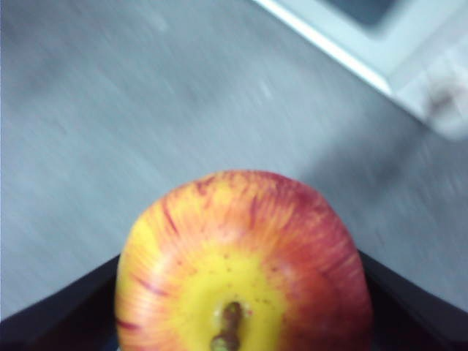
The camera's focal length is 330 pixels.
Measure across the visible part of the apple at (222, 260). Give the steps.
Real size: about 5.7 cm
Edges: (119, 260), (360, 260)
Apparent size = 360 - 119 = 241 px
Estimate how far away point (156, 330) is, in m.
0.069
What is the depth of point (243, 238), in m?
0.069
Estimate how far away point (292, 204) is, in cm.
7.5
